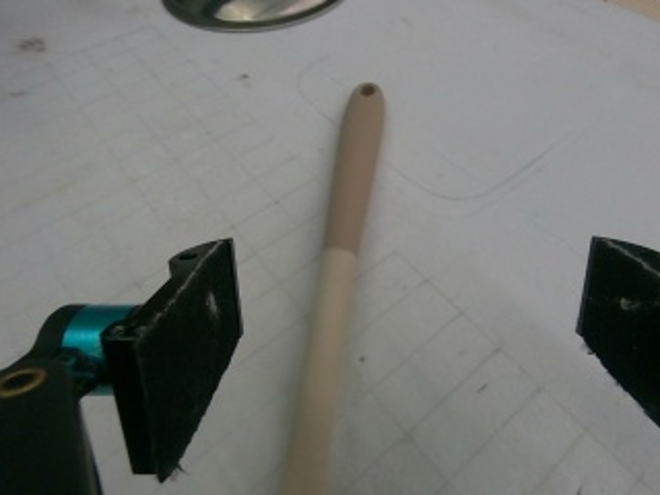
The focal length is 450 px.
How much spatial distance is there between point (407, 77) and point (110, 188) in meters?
0.175

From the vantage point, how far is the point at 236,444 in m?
0.153

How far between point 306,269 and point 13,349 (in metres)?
0.116

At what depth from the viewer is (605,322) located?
0.085m

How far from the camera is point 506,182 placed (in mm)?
211

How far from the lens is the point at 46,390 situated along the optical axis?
5.9 centimetres

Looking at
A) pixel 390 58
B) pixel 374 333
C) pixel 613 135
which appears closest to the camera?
pixel 374 333

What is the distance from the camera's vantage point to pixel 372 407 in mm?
156

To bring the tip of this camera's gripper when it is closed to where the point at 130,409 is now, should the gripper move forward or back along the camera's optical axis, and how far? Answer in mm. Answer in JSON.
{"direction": "back", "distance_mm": 44}

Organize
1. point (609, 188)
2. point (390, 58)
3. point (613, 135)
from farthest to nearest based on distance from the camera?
point (390, 58) > point (613, 135) > point (609, 188)

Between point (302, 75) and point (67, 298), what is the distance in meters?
0.176

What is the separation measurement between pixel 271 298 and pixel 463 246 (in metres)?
0.085

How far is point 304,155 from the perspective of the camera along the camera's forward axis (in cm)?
23.2

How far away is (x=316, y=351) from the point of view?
0.168 m

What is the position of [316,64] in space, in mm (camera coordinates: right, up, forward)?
(-8, 114, 280)

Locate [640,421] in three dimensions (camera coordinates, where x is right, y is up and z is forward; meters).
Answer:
(0.106, -0.060, 0.145)

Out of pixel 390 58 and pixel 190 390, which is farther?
pixel 390 58

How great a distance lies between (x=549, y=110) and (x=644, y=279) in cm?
19.6

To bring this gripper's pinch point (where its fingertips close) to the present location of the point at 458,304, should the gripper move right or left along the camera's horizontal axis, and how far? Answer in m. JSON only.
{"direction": "right", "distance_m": 0.035}

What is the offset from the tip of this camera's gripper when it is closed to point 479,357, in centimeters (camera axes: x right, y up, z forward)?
(3.9, -3.5, 5.1)

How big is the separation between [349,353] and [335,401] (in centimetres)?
1.8

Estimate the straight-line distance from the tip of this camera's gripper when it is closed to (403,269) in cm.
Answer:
7.8

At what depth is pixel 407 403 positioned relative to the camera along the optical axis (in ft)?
0.511

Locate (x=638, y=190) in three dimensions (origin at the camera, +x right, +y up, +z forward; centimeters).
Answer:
(14.7, 2.7, 20.2)

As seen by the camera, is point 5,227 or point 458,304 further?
point 5,227

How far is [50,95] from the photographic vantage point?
0.279m

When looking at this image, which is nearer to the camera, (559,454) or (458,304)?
(559,454)
